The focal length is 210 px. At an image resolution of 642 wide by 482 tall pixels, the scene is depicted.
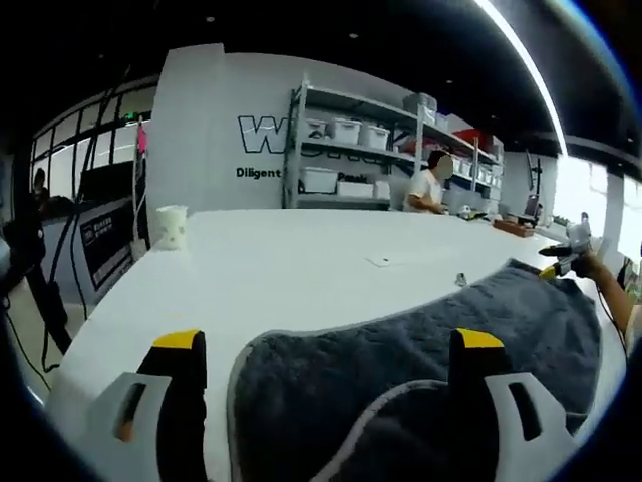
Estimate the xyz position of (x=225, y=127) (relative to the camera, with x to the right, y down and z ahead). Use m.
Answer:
(-1.168, -1.327, 2.042)

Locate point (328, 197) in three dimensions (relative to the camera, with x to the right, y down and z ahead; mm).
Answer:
(41, -464, 2270)

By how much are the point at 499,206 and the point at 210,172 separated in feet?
16.442

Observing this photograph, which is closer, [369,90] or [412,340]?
[412,340]

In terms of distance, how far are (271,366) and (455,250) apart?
21.49 inches

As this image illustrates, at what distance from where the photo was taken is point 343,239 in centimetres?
52.3

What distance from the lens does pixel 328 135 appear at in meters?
2.065

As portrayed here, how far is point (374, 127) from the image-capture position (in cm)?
206.6

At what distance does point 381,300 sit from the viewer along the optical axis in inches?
10.43

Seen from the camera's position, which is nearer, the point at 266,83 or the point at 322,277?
the point at 322,277

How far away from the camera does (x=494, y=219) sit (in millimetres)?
1186

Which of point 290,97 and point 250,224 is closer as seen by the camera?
point 250,224

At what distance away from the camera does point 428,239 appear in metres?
0.591

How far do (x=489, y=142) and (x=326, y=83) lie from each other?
14.006ft

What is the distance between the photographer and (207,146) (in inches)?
79.65

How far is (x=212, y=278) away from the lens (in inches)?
11.02

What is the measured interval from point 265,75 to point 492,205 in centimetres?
464.7

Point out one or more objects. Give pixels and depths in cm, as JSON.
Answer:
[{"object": "small flat white card", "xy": [379, 261], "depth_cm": 39.7}, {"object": "broad white tabletop", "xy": [300, 266], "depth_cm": 35.2}, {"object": "small translucent white plastic cup", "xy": [172, 226], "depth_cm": 35.0}, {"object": "white shirt", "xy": [424, 187], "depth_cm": 174.6}]
